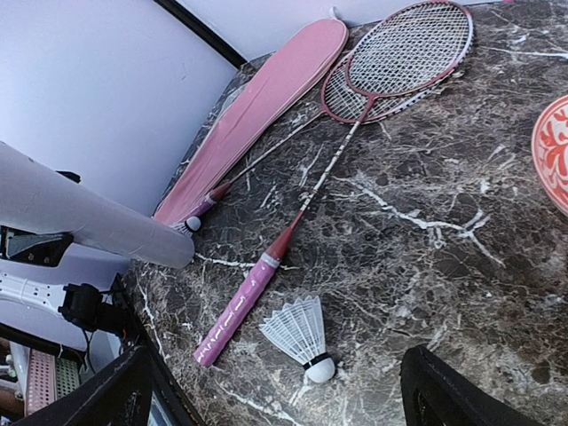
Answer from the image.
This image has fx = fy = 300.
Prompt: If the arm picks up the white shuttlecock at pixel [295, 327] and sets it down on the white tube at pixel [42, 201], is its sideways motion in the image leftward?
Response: yes

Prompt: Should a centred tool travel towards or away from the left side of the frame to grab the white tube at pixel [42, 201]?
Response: towards

